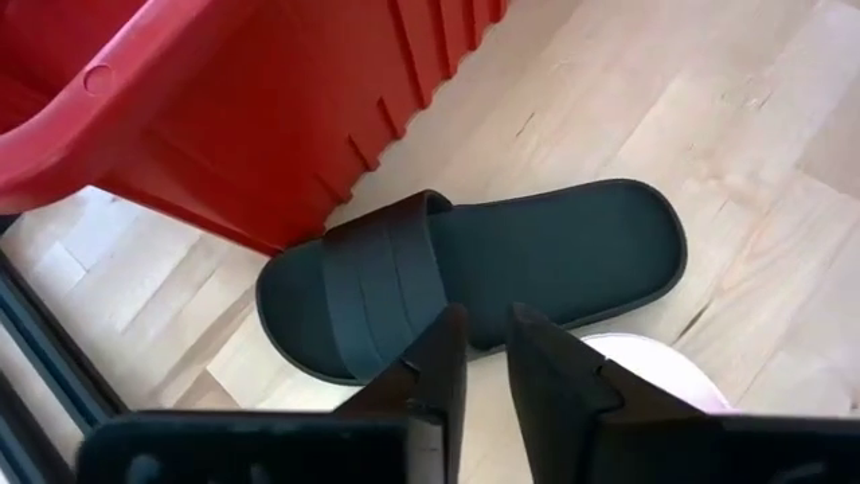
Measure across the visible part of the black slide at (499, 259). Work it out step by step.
Actual span ≈ 26.0 cm
Endpoints: (263, 321), (675, 214)
Apparent span = sqrt((675 - 263)^2 + (321 - 214)^2) = 426 px
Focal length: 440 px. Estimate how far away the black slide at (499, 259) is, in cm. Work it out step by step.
Distance from the camera = focal length * actual span / apparent span = 440 * 26.0 / 426 = 26.9 cm
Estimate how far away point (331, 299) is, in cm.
24.8
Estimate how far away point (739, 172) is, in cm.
28.5
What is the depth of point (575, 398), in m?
0.06
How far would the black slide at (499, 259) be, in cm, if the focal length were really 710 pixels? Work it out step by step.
Distance from the camera = focal length * actual span / apparent span = 710 * 26.0 / 426 = 43.3 cm
